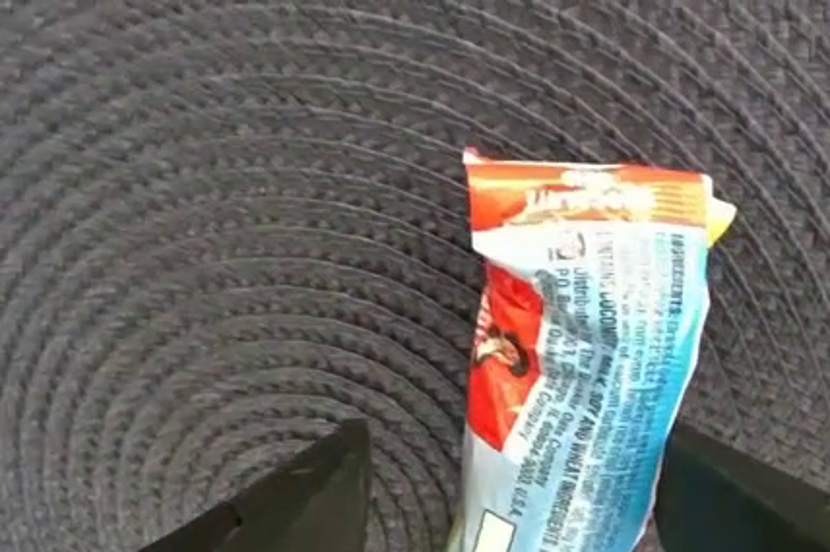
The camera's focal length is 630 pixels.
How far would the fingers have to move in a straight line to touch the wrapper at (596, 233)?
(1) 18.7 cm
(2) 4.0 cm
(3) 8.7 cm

2

